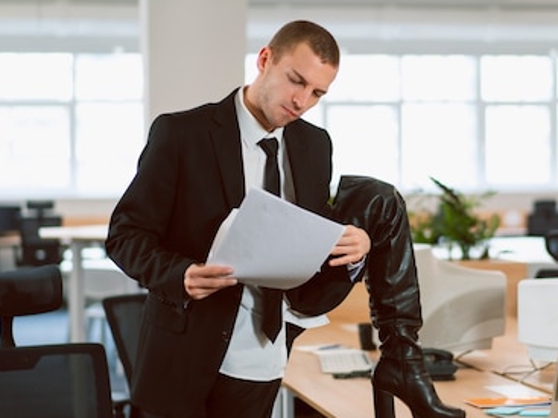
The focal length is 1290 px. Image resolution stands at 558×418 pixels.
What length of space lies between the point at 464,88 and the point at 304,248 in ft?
45.6

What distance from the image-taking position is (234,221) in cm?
263

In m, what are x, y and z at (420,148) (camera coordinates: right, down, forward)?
(1.78, -0.77, 16.24)

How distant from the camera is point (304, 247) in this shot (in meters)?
2.73

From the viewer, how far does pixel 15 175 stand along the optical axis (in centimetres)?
1554

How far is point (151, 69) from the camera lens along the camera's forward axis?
6783 millimetres

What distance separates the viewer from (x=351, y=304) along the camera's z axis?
6195mm

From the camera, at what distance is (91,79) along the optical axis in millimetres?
15638

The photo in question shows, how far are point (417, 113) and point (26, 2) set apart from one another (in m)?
5.08

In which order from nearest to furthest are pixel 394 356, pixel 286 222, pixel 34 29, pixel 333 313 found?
pixel 286 222
pixel 394 356
pixel 333 313
pixel 34 29

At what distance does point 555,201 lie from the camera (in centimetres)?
1530

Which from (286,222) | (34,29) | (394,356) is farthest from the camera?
(34,29)

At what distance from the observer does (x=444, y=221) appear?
6.17 m

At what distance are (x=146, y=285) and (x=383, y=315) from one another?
65 centimetres

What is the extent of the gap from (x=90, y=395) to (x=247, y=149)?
2.97 feet

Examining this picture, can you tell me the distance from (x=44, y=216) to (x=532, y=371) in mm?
10218

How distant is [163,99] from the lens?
680cm

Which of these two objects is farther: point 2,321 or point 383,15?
point 383,15

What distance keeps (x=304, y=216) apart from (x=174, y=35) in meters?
4.28

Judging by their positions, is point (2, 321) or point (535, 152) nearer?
point (2, 321)

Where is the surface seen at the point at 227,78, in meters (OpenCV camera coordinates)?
(-0.27, -0.69, 6.81)

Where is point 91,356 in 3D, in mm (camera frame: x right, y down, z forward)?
(-502, 397, 3486)

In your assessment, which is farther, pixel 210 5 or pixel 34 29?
pixel 34 29
